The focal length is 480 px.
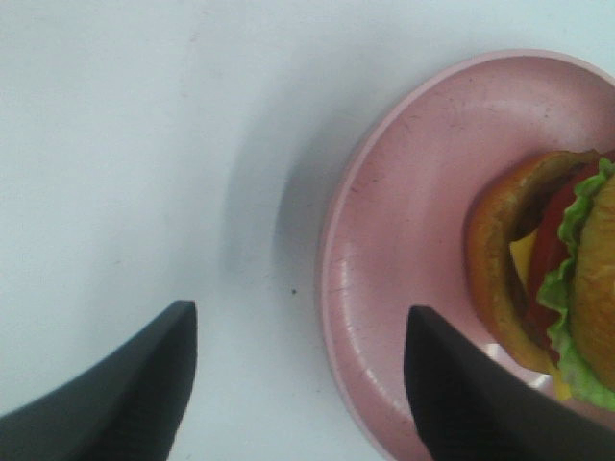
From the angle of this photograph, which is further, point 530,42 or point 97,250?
point 530,42

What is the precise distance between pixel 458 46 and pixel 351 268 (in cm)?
11.7

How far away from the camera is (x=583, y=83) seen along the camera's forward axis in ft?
0.72

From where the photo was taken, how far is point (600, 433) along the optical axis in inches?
2.78

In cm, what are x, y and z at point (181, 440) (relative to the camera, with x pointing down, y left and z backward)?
(9.3, 5.2, -19.9)

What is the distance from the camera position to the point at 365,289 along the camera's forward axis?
0.690 feet

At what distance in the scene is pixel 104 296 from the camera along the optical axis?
184mm

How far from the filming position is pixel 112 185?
0.18m

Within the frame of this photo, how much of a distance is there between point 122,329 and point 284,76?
121mm

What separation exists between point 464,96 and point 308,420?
158 millimetres

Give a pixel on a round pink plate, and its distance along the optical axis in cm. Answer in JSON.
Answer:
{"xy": [405, 240], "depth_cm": 21.5}

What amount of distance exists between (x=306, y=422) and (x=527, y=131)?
17.0 cm

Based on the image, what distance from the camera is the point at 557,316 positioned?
18.0 centimetres

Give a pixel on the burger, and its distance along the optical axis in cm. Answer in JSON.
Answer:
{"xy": [567, 287], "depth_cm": 17.8}

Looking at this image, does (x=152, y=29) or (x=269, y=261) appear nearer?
(x=152, y=29)

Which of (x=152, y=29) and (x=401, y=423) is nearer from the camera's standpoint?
(x=152, y=29)

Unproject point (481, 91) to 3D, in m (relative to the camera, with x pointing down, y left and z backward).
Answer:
(-0.053, -0.076, -0.211)

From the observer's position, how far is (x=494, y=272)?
0.20 meters

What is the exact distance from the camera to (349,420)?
0.22 metres
